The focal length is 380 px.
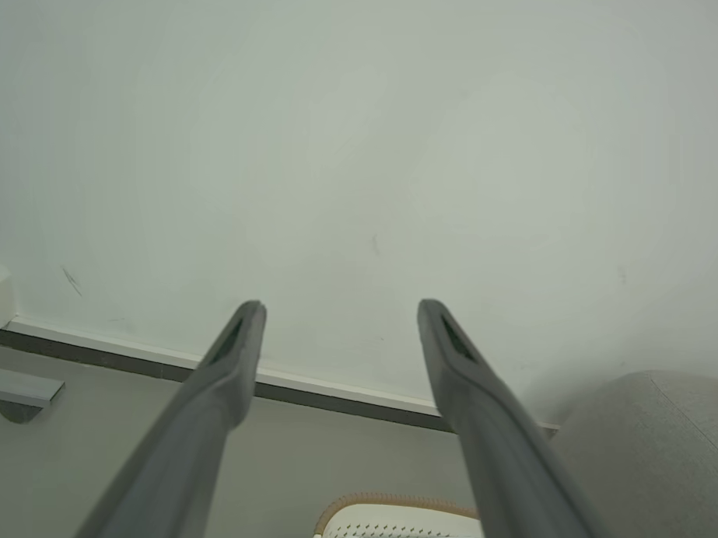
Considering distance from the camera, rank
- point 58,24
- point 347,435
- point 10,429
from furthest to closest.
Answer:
1. point 347,435
2. point 10,429
3. point 58,24

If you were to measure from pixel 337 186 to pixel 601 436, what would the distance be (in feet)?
1.884

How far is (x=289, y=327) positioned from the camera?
0.676 m

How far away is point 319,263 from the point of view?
623mm

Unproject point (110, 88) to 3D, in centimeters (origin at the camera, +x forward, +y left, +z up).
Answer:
(48.4, 33.4, 24.5)

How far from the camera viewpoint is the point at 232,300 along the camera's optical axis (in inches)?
25.24

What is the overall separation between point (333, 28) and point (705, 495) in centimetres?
73.8

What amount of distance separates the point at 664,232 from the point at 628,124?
20.6 centimetres

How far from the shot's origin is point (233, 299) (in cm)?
64.2

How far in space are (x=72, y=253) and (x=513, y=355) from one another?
0.804 meters

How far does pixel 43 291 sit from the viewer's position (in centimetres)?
60.6

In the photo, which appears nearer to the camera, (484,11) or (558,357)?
(484,11)

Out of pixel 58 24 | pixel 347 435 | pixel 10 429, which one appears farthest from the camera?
pixel 347 435

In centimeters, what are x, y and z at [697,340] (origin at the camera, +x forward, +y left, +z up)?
(75.5, -66.0, -14.1)

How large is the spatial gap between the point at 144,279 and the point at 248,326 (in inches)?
24.27

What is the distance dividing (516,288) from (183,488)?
68.2 cm

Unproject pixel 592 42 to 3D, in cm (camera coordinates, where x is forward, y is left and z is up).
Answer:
(51.3, -30.5, 29.7)

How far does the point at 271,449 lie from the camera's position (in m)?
0.646

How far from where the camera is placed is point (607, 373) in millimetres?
777

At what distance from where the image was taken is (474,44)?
0.503 meters

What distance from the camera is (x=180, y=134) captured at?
1.700 feet

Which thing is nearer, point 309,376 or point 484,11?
point 484,11

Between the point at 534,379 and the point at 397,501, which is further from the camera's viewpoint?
the point at 534,379
